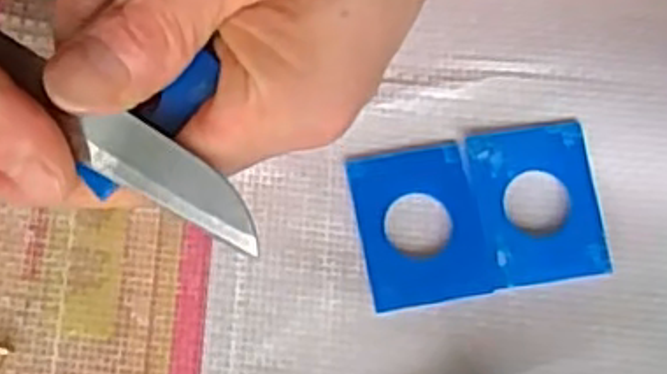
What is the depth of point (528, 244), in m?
0.273
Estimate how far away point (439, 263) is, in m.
0.272
